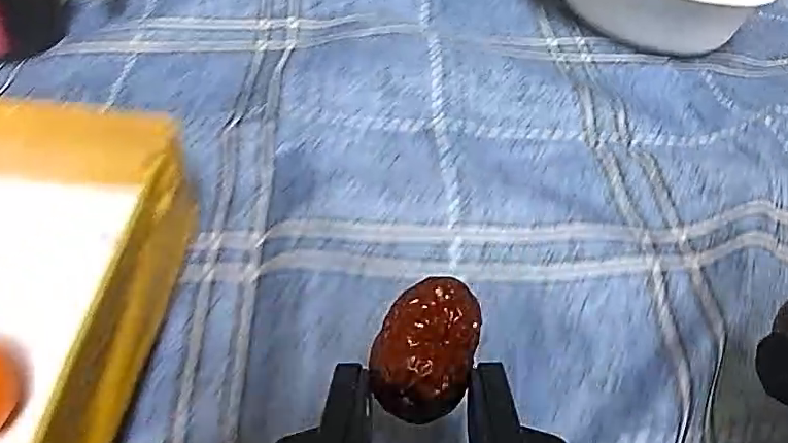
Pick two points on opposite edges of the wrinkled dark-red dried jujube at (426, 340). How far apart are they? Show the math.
True size ~ 3.1 cm
Edges: (405, 421), (443, 276)
Apparent size = sqrt((443 - 405)**2 + (421 - 276)**2) = 150 px
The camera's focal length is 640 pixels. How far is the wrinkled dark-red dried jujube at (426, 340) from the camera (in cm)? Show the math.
Distance = focal length * true size / apparent size = 640 * 3.1 / 150 = 13.2 cm
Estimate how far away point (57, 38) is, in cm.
30.6
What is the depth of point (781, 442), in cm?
16.9
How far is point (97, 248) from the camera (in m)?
0.207
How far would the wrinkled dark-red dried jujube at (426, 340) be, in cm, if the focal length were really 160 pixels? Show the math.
Distance = focal length * true size / apparent size = 160 * 3.1 / 150 = 3.3 cm
